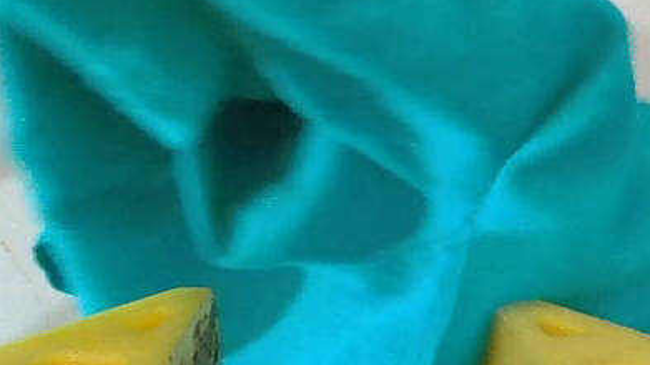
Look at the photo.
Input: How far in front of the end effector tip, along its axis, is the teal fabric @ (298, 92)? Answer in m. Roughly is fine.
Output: ~0.02 metres
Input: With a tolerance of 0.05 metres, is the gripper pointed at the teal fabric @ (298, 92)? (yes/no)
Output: Yes
